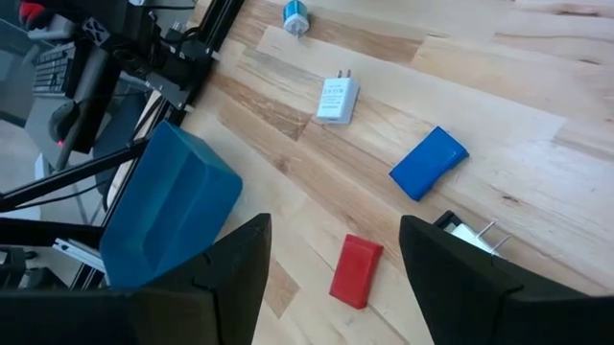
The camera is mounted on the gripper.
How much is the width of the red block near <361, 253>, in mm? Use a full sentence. To grasp the red block near <361, 253>, the gripper must open about 35 mm.
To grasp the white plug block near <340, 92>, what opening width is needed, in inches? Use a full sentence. To fit around the white plug block near <340, 92>, the fingers should spread 1.5 in.
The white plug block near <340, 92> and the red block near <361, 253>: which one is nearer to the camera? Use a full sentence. When the white plug block near <340, 92> and the red block near <361, 253> are compared by distance to the camera, the closer is the red block.
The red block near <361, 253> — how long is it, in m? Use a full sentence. Judging from the image, the red block near <361, 253> is about 0.062 m long.
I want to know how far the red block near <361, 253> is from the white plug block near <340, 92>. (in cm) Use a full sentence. The distance of the red block near <361, 253> from the white plug block near <340, 92> is about 17.5 cm.
